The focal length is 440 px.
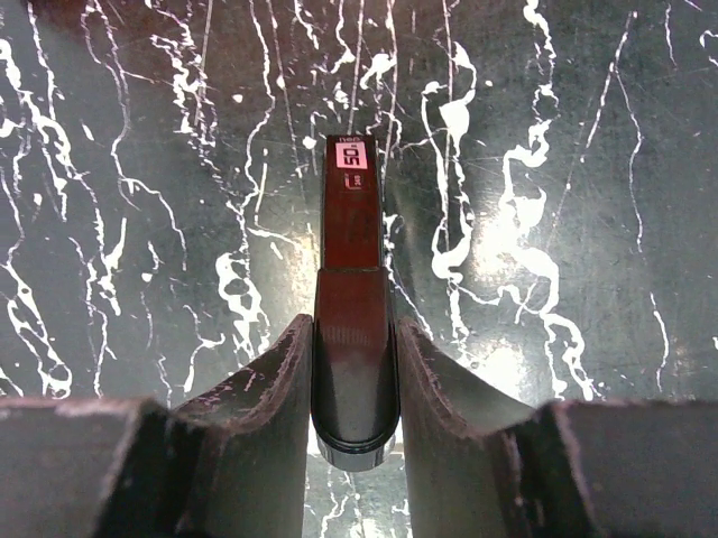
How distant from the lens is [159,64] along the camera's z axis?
0.828ft

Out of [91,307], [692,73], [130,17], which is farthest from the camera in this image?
[91,307]

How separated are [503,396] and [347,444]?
0.06 meters

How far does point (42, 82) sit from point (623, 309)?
0.36m

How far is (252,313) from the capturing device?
0.27 meters

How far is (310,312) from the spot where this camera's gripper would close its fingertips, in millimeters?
117

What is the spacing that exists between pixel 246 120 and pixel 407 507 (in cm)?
22.4

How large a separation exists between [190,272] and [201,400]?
0.688 ft

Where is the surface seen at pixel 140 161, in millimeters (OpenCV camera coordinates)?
(-136, -68, 266)

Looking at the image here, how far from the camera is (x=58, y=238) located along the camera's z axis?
0.29 m

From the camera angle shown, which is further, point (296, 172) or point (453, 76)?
point (296, 172)

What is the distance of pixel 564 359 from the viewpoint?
239 millimetres

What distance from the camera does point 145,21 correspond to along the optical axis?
250mm

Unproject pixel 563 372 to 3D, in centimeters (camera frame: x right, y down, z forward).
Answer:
(11.0, 5.4, 24.0)

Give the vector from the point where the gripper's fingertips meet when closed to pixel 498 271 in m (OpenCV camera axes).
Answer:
(0.075, -0.020, 0.088)

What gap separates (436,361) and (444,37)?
185mm

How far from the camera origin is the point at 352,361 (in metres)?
0.14

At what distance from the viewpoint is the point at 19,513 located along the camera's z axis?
2.9 centimetres

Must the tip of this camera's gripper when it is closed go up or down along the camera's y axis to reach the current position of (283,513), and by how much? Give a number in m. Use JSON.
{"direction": "down", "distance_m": 0.019}

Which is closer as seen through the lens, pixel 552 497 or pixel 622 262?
pixel 552 497

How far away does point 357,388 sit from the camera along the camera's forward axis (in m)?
0.13

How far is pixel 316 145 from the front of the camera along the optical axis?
243 millimetres

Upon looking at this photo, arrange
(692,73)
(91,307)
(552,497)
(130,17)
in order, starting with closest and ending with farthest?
(552,497) < (692,73) < (130,17) < (91,307)

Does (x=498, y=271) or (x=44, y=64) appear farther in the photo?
(x=44, y=64)

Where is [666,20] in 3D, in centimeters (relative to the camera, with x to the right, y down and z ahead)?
(14.1, -11.8, 20.2)

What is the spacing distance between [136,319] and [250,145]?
13.9 cm

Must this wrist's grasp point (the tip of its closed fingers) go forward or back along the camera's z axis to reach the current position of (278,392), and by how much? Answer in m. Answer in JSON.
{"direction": "back", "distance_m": 0.064}
